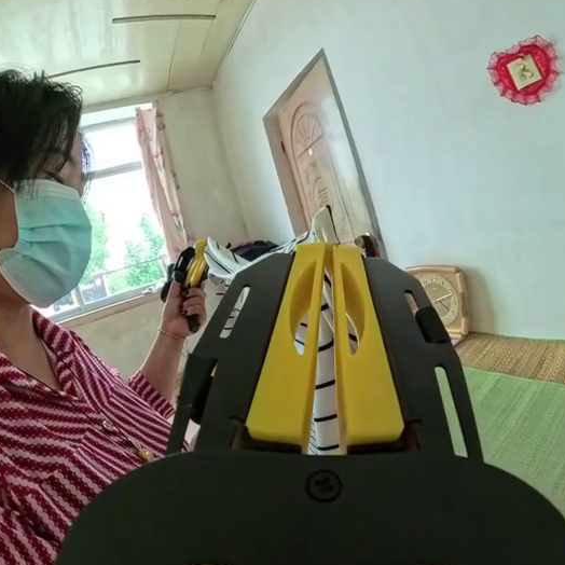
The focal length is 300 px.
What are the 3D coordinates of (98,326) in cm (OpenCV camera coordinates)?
(-183.4, 45.6, 274.1)

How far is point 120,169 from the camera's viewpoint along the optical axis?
296.9 cm

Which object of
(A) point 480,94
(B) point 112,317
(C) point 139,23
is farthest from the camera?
(B) point 112,317

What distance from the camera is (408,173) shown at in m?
1.20

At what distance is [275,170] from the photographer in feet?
7.46

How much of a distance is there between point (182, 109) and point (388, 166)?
262.4cm

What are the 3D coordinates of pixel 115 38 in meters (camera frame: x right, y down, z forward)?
(-1.393, -1.833, 1.703)

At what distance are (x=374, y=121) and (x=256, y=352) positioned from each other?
1477 millimetres

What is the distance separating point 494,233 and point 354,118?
90.6 centimetres

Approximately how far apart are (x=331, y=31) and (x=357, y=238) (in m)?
1.16

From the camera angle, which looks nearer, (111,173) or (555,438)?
(555,438)

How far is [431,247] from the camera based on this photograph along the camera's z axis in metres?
1.23

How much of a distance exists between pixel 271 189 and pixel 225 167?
3.081 ft

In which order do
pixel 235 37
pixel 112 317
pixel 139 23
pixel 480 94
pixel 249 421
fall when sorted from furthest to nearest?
pixel 112 317 → pixel 235 37 → pixel 139 23 → pixel 480 94 → pixel 249 421

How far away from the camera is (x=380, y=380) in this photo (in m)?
0.07

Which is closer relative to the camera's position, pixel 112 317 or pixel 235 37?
pixel 235 37

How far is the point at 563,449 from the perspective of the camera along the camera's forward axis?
447 mm

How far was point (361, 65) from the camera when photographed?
1177 millimetres

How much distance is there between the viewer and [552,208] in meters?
0.70

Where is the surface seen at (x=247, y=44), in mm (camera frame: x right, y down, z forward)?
(-357, -1936, 2023)

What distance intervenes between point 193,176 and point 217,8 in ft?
5.35

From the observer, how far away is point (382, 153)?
1.29 meters

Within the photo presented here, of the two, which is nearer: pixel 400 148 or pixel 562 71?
pixel 562 71
